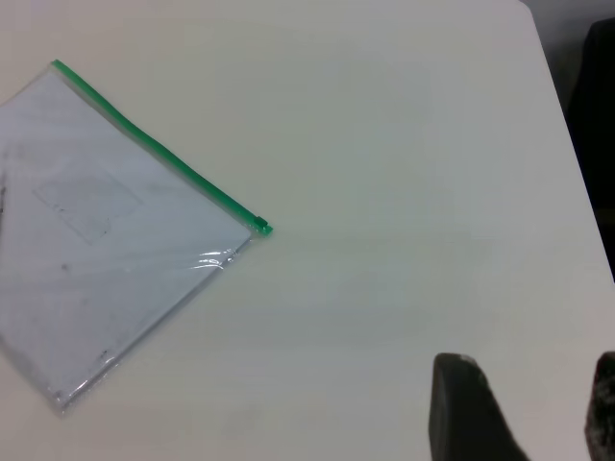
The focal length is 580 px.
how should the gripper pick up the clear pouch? pinch it gently by an edge
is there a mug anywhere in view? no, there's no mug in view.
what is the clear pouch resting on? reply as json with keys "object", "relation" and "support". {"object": "clear pouch", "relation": "on", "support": "pale tabletop"}
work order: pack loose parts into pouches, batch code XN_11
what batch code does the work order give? XN_11
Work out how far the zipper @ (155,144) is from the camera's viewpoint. 59.4 centimeters.
